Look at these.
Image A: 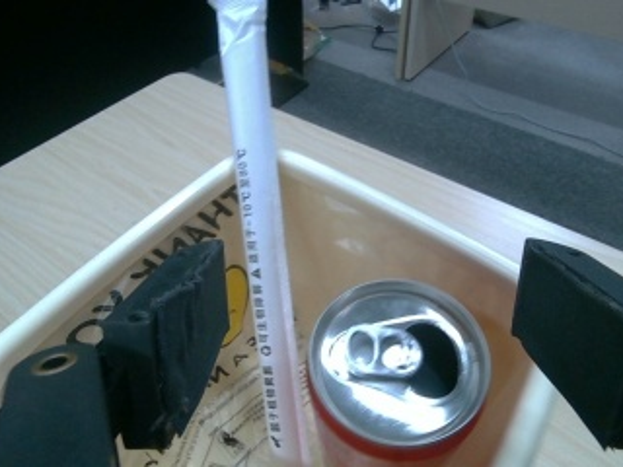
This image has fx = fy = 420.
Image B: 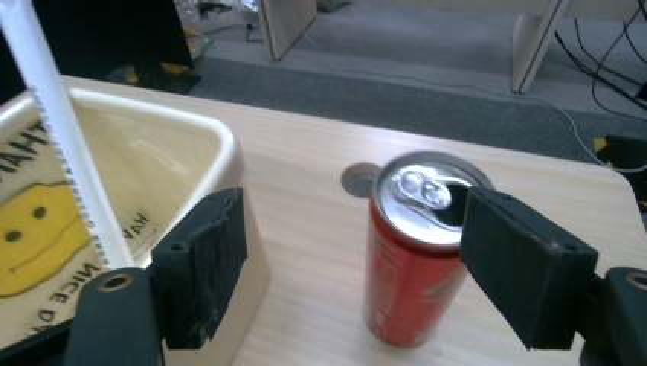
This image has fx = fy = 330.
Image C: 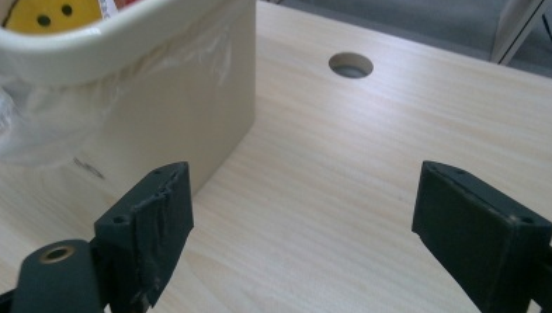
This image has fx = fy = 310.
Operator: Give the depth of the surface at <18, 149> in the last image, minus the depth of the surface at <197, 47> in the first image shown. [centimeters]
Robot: -125.5cm
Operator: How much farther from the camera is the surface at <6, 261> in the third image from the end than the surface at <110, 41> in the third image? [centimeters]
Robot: 24.9cm
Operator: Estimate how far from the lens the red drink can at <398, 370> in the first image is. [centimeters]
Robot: 12.5cm
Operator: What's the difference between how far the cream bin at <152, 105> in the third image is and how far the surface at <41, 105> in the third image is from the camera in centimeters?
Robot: 2.8cm
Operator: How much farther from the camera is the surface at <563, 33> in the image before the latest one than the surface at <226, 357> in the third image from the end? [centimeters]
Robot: 151.2cm
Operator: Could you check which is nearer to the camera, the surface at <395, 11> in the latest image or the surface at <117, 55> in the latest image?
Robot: the surface at <117, 55> in the latest image
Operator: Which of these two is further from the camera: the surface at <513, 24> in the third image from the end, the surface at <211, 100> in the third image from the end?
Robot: the surface at <513, 24> in the third image from the end
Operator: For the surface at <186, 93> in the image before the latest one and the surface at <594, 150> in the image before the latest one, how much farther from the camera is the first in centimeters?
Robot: 35.3cm
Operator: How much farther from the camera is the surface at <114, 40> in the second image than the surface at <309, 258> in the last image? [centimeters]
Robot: 115.0cm
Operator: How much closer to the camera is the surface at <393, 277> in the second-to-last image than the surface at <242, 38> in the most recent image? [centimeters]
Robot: 4.0cm
